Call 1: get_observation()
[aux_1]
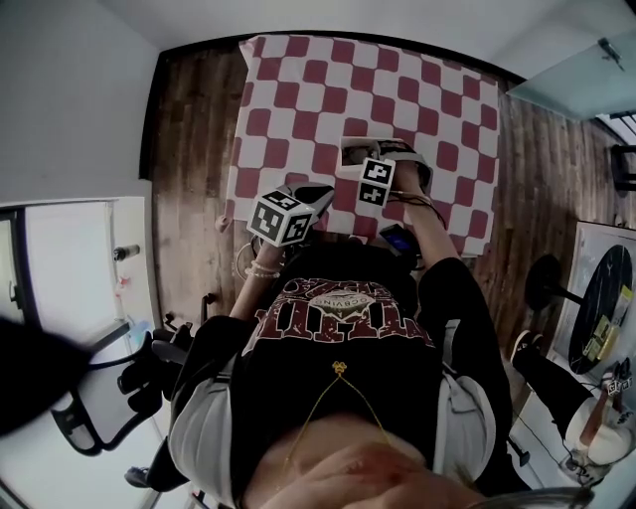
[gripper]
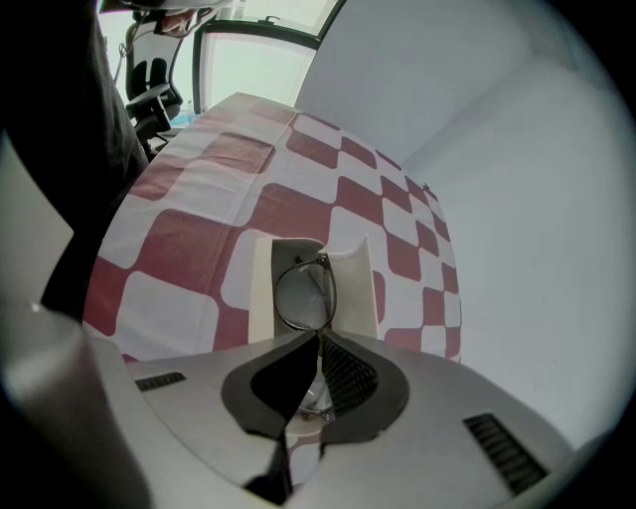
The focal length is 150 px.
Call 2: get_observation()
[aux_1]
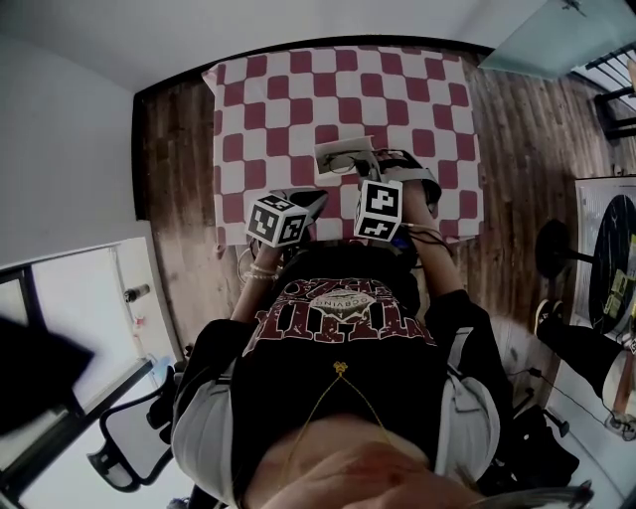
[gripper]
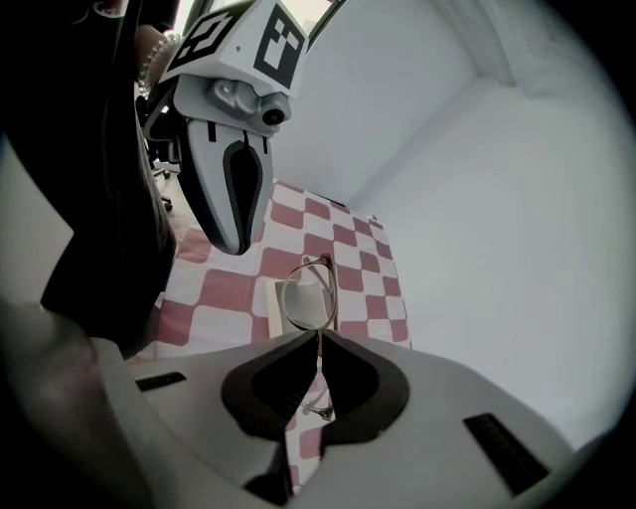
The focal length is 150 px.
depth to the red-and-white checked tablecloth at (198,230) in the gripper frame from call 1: 12 cm
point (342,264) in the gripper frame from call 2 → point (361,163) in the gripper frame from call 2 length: 132 cm
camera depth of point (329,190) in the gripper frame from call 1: 19 cm
